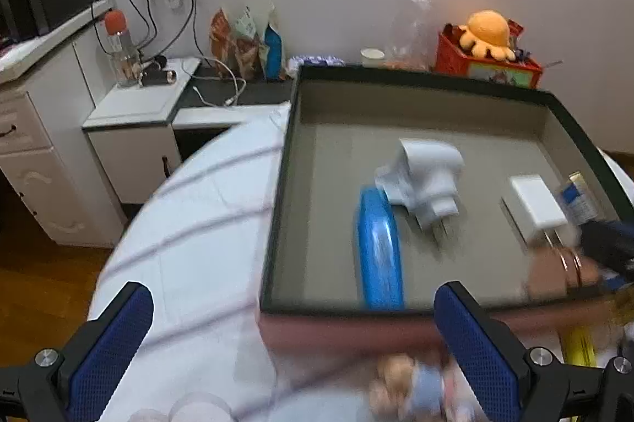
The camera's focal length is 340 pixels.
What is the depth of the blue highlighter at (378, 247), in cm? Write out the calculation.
True span ~ 2.7 cm
Edge pixels: (357, 250), (399, 246)
Apparent span = sqrt((399 - 357)**2 + (250 - 246)**2) = 42 px
Depth = focal length * true span / apparent span = 340 * 2.7 / 42 = 21.9 cm
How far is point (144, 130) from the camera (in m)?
0.898
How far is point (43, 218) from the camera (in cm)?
97.7
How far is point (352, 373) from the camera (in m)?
0.168
